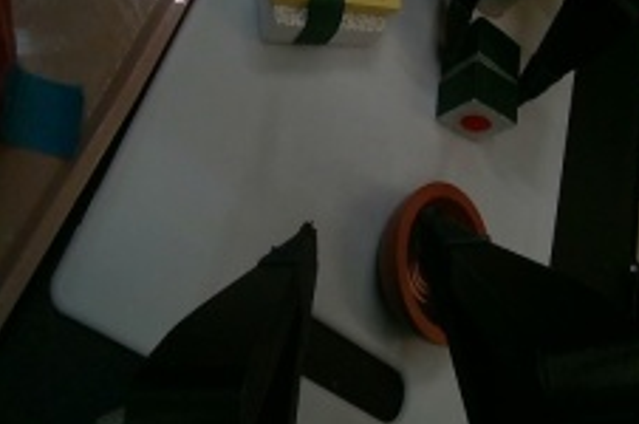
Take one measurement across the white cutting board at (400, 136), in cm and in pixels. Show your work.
Physical size ≈ 27.1 cm
Edges: (184, 26), (552, 213)
Size in the image = sqrt((552 - 184)^2 + (213 - 26)^2) = 413 px
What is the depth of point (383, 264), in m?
0.240
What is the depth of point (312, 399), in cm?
22.8
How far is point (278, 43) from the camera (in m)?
0.249
